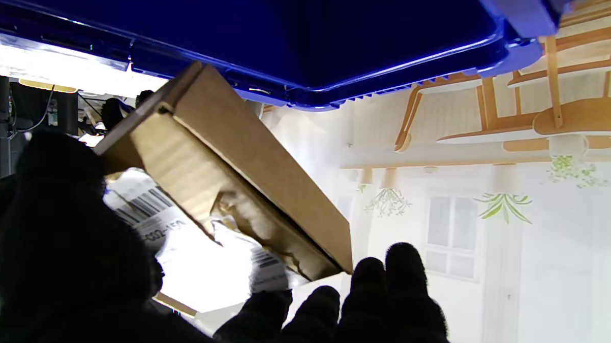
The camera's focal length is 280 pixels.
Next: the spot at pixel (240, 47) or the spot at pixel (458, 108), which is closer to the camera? spot at pixel (240, 47)
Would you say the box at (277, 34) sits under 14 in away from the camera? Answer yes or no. Yes.
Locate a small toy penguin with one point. Small toy penguin not found.
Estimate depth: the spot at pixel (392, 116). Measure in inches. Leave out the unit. 26.9
